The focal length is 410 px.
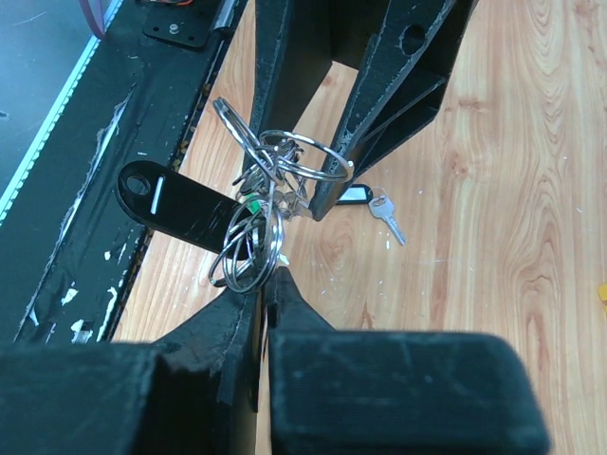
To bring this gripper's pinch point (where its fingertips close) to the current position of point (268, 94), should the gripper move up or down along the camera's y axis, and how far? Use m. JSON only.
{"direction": "up", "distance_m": 0.071}

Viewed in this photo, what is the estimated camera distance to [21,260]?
1.084ft

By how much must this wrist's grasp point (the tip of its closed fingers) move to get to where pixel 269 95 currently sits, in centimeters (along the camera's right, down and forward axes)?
(0.0, -7.1, 1.7)

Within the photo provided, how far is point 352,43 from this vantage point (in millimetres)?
188

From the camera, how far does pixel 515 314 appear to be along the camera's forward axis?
387mm

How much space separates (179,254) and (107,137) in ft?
0.46

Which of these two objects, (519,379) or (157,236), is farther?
(157,236)

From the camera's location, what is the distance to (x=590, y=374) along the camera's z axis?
37.7cm

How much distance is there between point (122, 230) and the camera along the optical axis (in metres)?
0.36

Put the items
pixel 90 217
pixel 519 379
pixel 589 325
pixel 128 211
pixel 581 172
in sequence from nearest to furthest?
pixel 519 379 → pixel 128 211 → pixel 90 217 → pixel 589 325 → pixel 581 172

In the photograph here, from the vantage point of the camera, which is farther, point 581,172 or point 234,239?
point 581,172

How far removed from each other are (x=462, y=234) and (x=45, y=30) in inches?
19.14

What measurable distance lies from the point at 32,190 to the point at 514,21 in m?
0.60

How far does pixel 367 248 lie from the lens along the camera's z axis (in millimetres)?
388

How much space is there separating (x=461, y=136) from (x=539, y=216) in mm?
116

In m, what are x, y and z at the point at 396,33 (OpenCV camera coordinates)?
(0.031, -0.065, 0.136)

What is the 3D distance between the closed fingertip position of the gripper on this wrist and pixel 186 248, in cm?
23.0

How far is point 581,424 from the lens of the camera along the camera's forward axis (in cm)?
35.9

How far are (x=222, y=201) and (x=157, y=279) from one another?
0.814 ft

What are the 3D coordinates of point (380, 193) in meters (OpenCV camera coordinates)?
(0.077, -0.034, 0.412)

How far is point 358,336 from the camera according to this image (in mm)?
35

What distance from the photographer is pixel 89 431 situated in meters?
0.03

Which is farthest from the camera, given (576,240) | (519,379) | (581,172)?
(581,172)

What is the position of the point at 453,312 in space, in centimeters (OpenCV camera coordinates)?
(13.7, 7.7, 37.8)

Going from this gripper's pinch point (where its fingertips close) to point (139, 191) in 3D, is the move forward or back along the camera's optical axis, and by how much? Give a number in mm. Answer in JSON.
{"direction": "back", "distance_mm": 39}

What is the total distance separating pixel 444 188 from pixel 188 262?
267 millimetres
